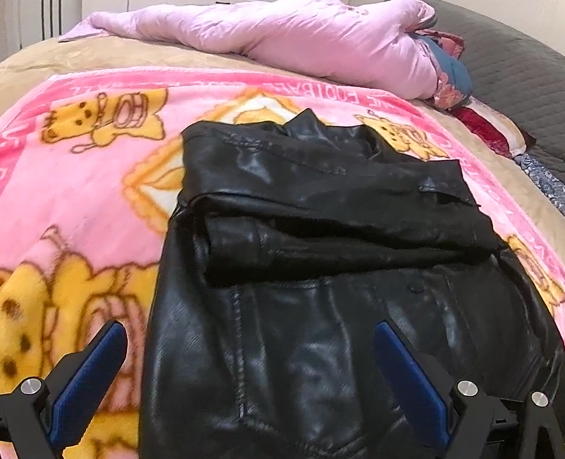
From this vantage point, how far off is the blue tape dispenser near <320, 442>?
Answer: This photo doesn't show any blue tape dispenser.
Give a pixel on the black leather jacket, and its distance along the optical axis in cm.
Answer: <298, 321>, 22.3 centimetres
Would the surface at <340, 177> be more than 56 centimetres from the camera in this shot?
Answer: Nope.
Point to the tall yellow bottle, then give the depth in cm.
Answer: I don't see any tall yellow bottle in this image.
Need depth of the surface at <367, 185> from the camera.
Answer: 34.1 centimetres.
Point to a pink blanket.
Answer: <3, 233>
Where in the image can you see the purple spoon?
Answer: I can't answer that: there isn't a purple spoon in the photo.
